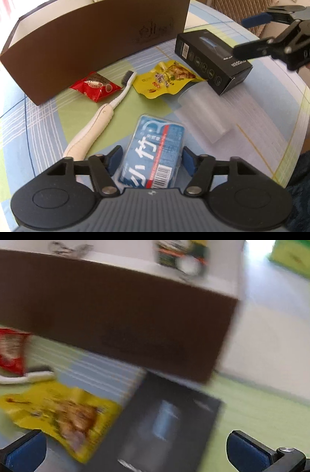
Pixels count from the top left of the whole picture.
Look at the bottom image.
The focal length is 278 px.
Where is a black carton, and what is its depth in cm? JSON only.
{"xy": [159, 440], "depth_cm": 20.6}
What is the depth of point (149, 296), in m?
0.243
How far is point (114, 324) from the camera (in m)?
0.283
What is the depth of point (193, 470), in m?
0.190
